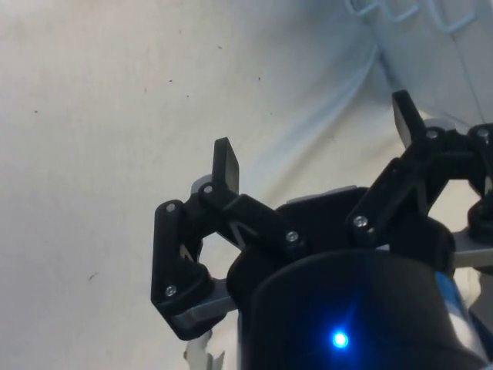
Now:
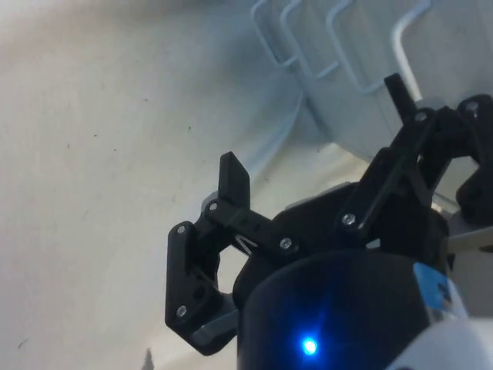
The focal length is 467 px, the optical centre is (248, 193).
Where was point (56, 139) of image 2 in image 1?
[134, 82]
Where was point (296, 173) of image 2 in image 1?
[363, 131]
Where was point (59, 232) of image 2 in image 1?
[132, 173]
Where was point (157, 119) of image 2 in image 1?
[228, 68]
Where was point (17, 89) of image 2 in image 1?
[101, 32]
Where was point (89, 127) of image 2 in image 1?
[165, 72]
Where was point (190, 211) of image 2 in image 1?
[254, 163]
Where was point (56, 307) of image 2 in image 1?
[125, 244]
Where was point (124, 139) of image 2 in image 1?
[196, 86]
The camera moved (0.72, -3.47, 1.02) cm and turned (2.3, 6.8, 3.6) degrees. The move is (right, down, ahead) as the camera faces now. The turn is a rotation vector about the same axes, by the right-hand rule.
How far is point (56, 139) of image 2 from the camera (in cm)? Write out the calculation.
Match in image 1: (134, 82)
Lens distortion: small
Corrected for the turn = (134, 82) rotated by (-2.3, -6.8, -3.6) degrees = (68, 107)
Parallax in y = 107 - 139 = -32 px
Pixels from centre = 107 - 193 = -86 px
Depth = (focal length * move down - pixels from centre * move ahead) / parallax = (467 * (-3.47) - (-86) * 1.02) / (-32) = (-1620.49 - (-87.72)) / (-32) = -1532.77 / (-32) = 47.9 cm
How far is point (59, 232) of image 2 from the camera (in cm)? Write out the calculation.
Match in image 1: (132, 173)
Lens distortion: small
Corrected for the turn = (132, 173) rotated by (-2.3, -6.8, -3.6) degrees = (71, 201)
Parallax in y = 201 - 232 = -31 px
Pixels from centre = 201 - 193 = 8 px
Depth = (focal length * move down - pixels from centre * move ahead) / parallax = (467 * (-3.47) - 8 * 1.02) / (-31) = (-1620.49 - 8.16) / (-31) = -1628.65 / (-31) = 52.5 cm
